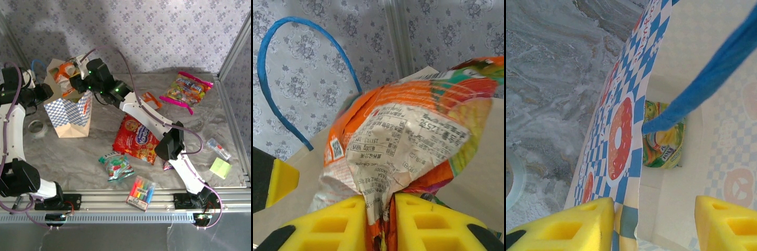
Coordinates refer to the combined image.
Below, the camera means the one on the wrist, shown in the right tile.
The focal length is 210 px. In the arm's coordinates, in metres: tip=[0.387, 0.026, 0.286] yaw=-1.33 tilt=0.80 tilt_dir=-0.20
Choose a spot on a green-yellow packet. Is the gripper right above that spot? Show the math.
Green-yellow packet: at (663, 140)
Where the gripper would land: (585, 190)
Error right in the picture ≈ 0.122 m
Error up in the picture ≈ 0.084 m
Picture right, in the arm's axes = (cos(yaw), sin(yaw)) = (cos(-1.33), sin(-1.33)) = (0.238, -0.971)
Picture up, in the arm's axes = (-sin(yaw), cos(yaw)) = (0.971, 0.238)
Move = error right * picture right + error up * picture up = 0.122 * (0.238, -0.971) + 0.084 * (0.971, 0.238) = (0.111, -0.098) m
Target = tip + move = (0.387, 0.026) + (0.111, -0.098) = (0.498, -0.072) m
Length of the move = sqrt(0.111^2 + (-0.098)^2) = 0.148 m
Lined up (within 0.02 m)? 0.148 >= 0.02, so no
